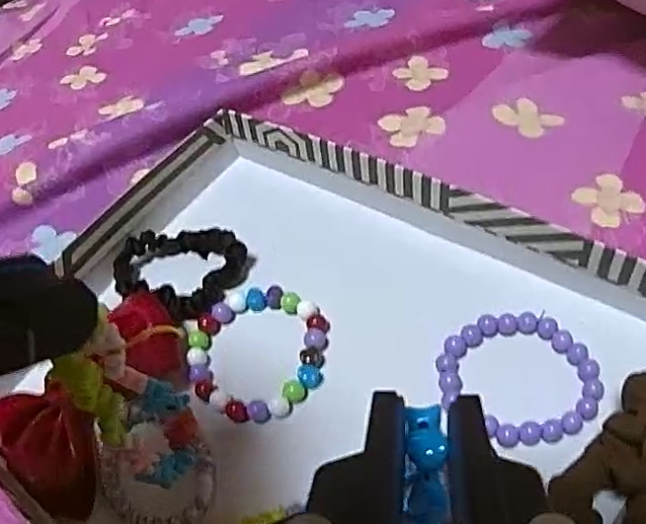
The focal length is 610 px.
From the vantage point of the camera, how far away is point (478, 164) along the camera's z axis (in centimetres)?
33.8

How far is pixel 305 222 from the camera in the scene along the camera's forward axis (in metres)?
0.323

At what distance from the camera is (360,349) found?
0.269 m

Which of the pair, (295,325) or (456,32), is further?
(456,32)

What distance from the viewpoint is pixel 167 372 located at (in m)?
0.260

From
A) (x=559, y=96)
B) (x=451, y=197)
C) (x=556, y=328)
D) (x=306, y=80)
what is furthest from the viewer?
(x=306, y=80)

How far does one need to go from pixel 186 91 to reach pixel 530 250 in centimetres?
28.4

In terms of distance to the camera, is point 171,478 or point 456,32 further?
point 456,32

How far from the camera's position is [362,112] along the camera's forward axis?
38.6cm

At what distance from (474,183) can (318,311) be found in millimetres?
118

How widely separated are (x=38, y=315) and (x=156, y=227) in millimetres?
213

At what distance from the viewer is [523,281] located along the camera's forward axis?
0.275 m

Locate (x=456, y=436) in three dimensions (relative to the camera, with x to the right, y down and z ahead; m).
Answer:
(0.024, 0.032, 0.104)

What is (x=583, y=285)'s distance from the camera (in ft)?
0.853

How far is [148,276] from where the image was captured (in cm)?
31.9

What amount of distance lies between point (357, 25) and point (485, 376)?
0.330 meters

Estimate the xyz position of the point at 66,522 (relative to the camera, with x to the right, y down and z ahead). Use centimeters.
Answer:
(-11.6, 11.3, 23.3)

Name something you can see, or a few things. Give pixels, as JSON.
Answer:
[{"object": "purple bracelet", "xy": [523, 363]}, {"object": "blue bracelet", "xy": [424, 487]}]
